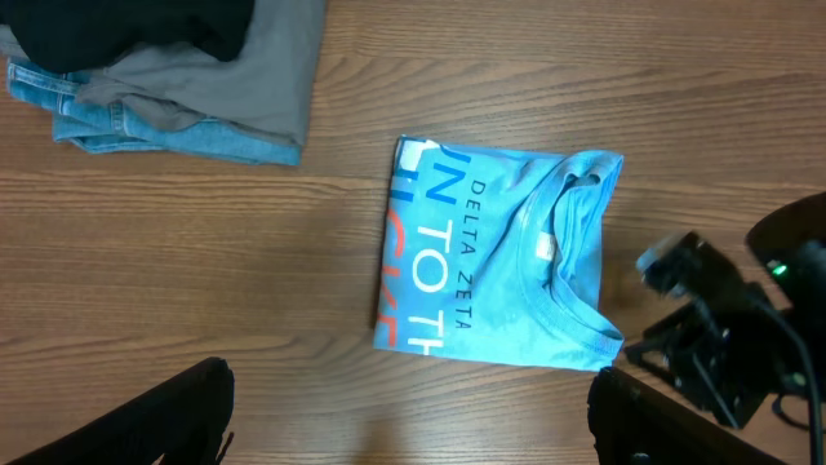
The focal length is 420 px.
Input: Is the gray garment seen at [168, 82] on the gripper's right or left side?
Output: left
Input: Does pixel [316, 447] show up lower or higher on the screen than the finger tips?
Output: lower
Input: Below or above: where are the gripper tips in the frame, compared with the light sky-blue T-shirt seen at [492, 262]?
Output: below
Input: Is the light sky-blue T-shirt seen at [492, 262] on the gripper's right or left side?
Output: right
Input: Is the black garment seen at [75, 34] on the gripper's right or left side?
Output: left
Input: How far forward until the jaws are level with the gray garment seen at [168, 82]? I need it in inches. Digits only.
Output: 11.4
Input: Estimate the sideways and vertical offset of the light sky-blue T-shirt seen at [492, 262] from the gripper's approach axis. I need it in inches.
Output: right: 2.9 and down: 4.9
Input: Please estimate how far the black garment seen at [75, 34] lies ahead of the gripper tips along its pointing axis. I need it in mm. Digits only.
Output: 263
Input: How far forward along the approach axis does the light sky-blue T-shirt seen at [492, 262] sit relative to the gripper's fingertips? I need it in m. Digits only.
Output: 0.270
